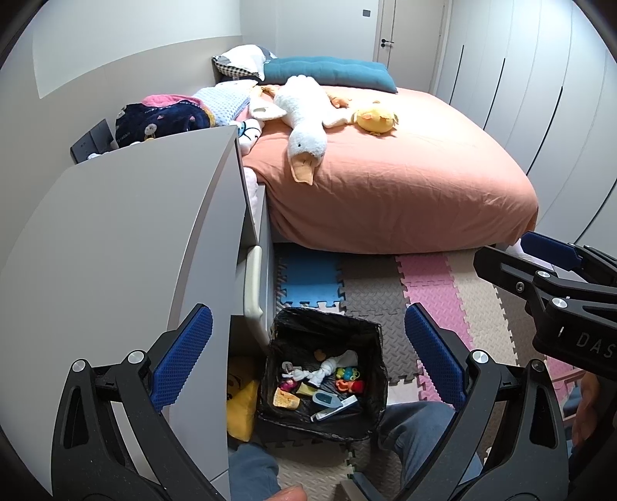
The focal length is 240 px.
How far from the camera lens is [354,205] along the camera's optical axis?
2.811 feet

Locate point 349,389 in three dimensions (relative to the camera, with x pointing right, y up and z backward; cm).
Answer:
(13.5, -49.8, -71.0)

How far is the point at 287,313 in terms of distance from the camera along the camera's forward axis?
707mm

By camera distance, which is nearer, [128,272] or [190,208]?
[128,272]

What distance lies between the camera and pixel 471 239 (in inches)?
40.73

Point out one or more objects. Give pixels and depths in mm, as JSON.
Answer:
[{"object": "orange sheet", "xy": [405, 181], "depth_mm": 821}, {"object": "teal cushion", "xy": [328, 73], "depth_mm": 1496}, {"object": "white-and-grey packet", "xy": [336, 409], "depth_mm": 651}, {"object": "grey cabinet", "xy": [127, 239], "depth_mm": 196}, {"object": "knotted white rag", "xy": [328, 370], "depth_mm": 747}, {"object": "foam mat floor", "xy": [432, 293], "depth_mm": 992}]

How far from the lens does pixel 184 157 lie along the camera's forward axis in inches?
11.56

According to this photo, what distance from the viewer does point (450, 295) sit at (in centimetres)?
98.2

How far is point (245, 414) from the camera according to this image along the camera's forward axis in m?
0.592

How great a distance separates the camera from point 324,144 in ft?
2.481

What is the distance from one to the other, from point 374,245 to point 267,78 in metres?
1.485

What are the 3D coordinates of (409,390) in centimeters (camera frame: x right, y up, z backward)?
(37.6, -54.8, -72.4)

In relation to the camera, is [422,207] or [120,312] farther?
[422,207]

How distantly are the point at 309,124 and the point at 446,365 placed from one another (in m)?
0.884

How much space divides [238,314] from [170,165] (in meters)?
0.338

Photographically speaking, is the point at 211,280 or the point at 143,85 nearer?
the point at 211,280

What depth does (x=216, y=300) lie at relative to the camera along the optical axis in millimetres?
271

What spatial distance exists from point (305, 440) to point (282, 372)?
10.61 inches
